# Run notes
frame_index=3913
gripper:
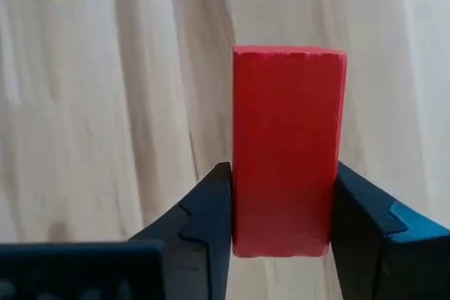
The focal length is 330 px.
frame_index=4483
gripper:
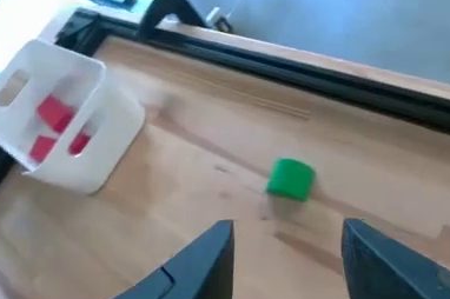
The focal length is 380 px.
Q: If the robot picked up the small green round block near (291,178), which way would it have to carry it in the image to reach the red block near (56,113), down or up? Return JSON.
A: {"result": "up"}
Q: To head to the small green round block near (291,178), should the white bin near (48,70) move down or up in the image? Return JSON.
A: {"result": "down"}
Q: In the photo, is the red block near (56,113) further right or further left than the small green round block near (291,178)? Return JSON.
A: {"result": "left"}
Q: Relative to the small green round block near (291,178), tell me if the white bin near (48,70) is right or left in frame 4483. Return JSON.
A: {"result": "left"}
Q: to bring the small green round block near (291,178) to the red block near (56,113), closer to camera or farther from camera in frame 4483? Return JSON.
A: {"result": "farther"}
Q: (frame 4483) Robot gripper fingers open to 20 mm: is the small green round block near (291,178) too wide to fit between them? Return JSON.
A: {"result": true}
